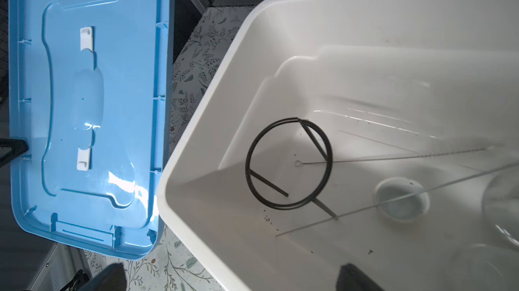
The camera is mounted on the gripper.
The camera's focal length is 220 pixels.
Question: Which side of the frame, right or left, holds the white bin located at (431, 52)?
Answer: Right.

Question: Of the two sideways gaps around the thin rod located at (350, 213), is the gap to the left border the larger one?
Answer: Yes.

